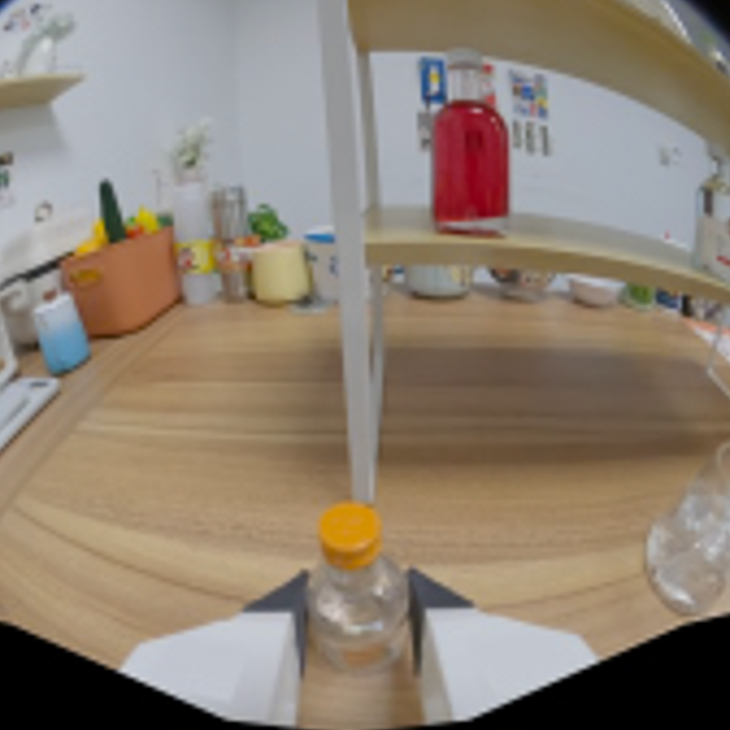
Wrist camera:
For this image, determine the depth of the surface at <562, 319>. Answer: 508 mm.
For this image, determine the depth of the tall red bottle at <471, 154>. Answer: 146 mm.
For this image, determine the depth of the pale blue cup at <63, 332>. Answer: 404 mm.
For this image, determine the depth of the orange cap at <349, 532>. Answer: 99 mm.
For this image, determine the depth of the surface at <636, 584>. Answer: 149 mm.
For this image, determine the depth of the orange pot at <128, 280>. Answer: 490 mm.
